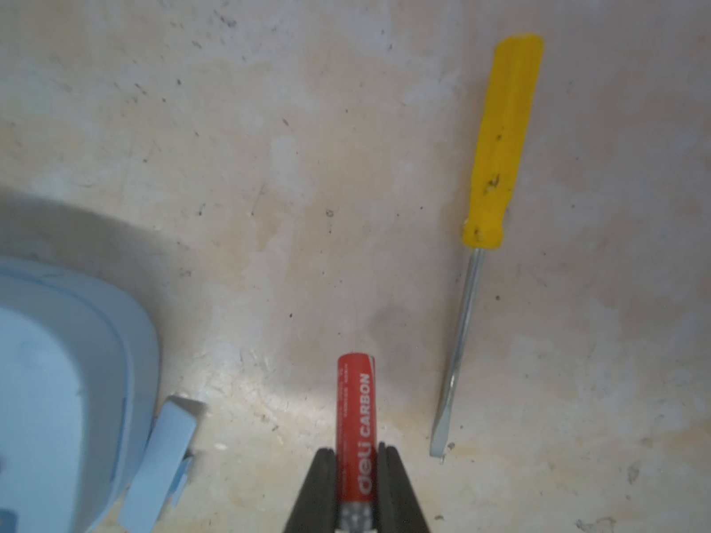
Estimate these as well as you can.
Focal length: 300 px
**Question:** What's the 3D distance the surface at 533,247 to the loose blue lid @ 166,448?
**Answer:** Around 17.4 cm.

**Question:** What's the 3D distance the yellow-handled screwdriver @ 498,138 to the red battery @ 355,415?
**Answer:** Around 9.9 cm.

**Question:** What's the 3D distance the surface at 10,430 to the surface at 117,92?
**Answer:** Around 10.4 cm.

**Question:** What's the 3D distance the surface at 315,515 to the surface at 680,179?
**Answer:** Around 18.9 cm.

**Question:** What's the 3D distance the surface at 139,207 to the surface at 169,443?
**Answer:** Around 8.9 cm.

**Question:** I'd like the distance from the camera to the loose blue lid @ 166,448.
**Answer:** The loose blue lid @ 166,448 sits about 12.0 cm away.

